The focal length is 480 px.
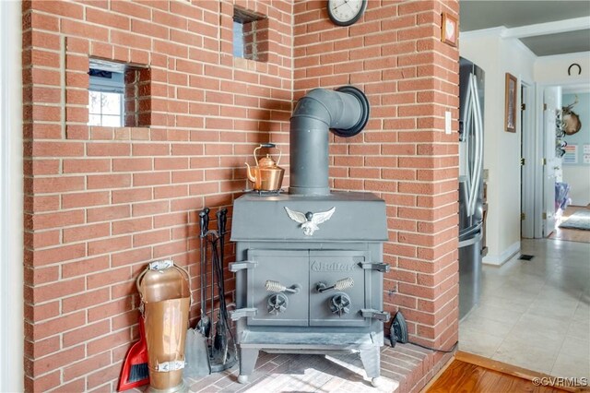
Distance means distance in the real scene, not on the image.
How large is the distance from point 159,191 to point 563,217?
8.13 m

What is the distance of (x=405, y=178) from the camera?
2426 millimetres

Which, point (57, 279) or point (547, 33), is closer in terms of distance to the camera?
point (57, 279)

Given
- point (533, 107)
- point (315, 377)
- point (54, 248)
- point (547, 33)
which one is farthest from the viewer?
point (533, 107)

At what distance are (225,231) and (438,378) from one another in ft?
4.18

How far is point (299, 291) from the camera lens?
2.01m

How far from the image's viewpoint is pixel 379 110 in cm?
249

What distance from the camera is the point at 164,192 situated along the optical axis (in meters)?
2.12

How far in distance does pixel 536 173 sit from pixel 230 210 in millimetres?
5160

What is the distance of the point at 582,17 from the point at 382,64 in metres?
3.11

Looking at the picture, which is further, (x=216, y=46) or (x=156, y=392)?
(x=216, y=46)

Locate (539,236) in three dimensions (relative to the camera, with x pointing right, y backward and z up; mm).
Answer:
(3229, -6348, -529)

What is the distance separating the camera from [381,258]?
2033mm

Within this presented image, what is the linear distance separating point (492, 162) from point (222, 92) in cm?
352

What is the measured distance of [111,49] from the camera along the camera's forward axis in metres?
1.89

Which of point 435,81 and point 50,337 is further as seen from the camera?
point 435,81

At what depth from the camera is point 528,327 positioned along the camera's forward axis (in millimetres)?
3105

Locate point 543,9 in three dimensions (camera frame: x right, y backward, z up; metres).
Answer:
(2.17, -4.20, 1.63)

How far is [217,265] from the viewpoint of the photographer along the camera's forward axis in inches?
89.3

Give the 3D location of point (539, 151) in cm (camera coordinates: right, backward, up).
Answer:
(317, -624, 58)

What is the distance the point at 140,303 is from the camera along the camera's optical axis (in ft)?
6.69

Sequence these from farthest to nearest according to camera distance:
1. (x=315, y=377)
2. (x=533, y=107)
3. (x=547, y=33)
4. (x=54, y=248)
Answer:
1. (x=533, y=107)
2. (x=547, y=33)
3. (x=315, y=377)
4. (x=54, y=248)

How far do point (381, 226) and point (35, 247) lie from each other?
4.28ft
